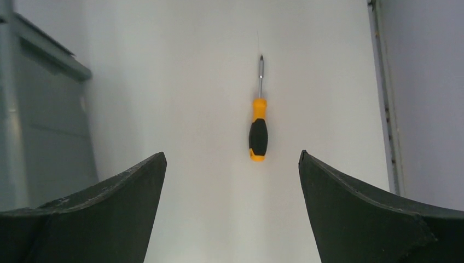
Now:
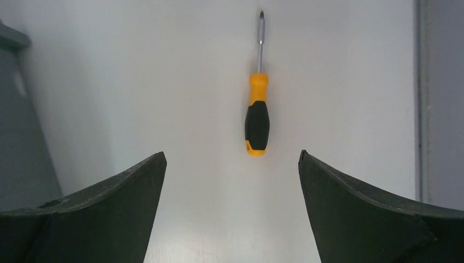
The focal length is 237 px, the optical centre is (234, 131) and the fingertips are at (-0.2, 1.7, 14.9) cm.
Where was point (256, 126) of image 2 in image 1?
[257, 137]
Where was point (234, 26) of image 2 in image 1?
[241, 66]
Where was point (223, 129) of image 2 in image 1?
[231, 141]
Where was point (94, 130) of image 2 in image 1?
[131, 138]
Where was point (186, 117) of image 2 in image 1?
[203, 130]
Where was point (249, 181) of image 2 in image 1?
[252, 183]
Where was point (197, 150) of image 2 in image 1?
[210, 157]
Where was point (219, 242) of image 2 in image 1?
[226, 246]
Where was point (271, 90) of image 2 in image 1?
[269, 111]
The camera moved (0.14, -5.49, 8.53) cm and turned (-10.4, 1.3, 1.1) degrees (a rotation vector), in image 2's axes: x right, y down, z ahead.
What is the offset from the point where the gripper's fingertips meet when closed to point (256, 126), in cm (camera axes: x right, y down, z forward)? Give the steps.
Match in image 1: (257, 137)
Lens distortion: small
Without the rotation = (257, 137) rotated by (10.4, -1.3, -1.1) degrees = (252, 93)
Shift in y = 93 − 126 = -33 px
Pixels from centre = 93 − 131 = -38 px
Depth = (focal length × move down − pixels from centre × move ahead) / shift = (237 × (-5.49) − (-38) × 8.53) / (-33) = (-1301.13 − (-324.14)) / (-33) = -976.99 / (-33) = 29.6 cm
Right of the camera ≈ 2.9 cm
Down from the camera ≈ -0.6 cm
From the fingertips = (right, down, depth) − fingertips = (2.9, -0.6, 29.6) − (-0.2, 1.7, 14.9) = (3.1, -2.3, 14.7) cm
Is that point where the fingertips would close? no
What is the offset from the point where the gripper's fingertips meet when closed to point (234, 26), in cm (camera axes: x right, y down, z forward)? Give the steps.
Match in image 1: (241, 66)
Lens distortion: small
Without the rotation = (241, 66) rotated by (10.4, -1.3, -1.1) degrees = (234, 17)
Shift in y = 17 − 26 = -9 px, too small to triangulate
Depth ≈ 32.2 cm
Right of the camera ≈ 0.1 cm
Down from the camera ≈ -14.4 cm
From the fingertips = (right, down, depth) − fingertips = (0.1, -14.4, 32.2) − (-0.2, 1.7, 14.9) = (0.3, -16.1, 17.3) cm
Is that point where the fingertips would close? no
